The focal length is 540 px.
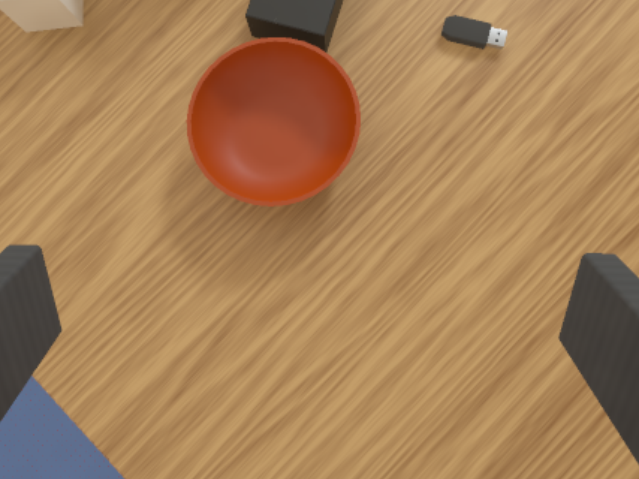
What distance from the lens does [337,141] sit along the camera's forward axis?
36.5cm

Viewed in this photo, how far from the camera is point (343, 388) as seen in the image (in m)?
0.356

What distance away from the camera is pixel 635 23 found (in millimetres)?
379

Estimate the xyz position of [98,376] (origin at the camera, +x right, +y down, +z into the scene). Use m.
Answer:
(-0.152, 0.094, 0.364)

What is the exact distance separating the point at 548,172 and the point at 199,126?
238mm

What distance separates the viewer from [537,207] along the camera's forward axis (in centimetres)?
36.6

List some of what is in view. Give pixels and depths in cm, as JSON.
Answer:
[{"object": "bowl", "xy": [273, 121], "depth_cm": 37.7}, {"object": "USB stick", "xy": [473, 33], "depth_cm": 37.6}]

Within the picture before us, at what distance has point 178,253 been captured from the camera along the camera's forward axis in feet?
1.221

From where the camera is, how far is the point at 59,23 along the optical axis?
390 millimetres

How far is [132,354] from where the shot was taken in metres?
0.365

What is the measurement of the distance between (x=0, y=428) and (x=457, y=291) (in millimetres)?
1093

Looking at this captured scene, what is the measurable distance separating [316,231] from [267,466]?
159 millimetres

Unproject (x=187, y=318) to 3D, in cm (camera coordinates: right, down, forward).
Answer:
(-9.1, 5.4, 36.6)

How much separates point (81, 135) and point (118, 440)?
216 millimetres

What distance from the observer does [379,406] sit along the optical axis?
35.3 centimetres
